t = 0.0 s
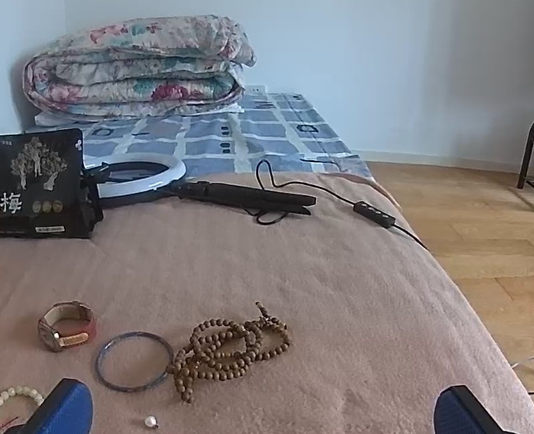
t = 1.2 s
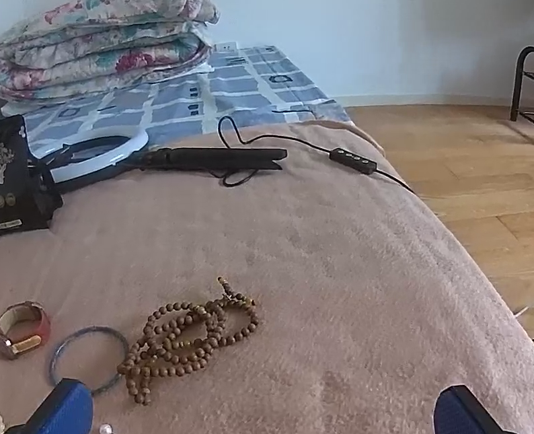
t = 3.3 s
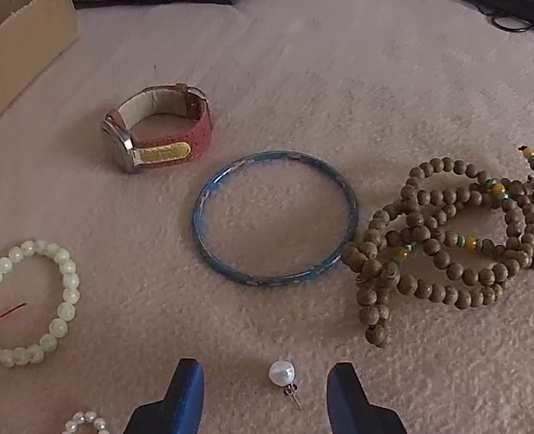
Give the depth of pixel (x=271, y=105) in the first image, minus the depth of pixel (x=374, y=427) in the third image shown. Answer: 1.417 m
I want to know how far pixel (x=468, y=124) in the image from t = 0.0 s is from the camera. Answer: 1.879 m
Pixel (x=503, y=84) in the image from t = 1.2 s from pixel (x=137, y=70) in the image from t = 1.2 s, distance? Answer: 1.770 m
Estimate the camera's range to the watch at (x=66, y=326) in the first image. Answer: 0.374 m
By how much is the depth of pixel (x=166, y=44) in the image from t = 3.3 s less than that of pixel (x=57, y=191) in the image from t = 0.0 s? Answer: 0.224 m
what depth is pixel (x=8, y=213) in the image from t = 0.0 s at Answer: 0.525 m
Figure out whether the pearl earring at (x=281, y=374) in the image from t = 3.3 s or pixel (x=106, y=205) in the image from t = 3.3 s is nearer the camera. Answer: The pearl earring at (x=281, y=374) in the image from t = 3.3 s
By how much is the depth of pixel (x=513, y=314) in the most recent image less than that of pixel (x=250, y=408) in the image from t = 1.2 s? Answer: 0.120 m
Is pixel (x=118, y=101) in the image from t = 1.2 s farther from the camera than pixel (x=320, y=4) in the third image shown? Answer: Yep
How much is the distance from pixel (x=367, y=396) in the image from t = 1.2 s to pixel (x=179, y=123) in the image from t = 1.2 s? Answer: 0.673 m
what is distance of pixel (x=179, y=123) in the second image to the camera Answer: 0.805 m
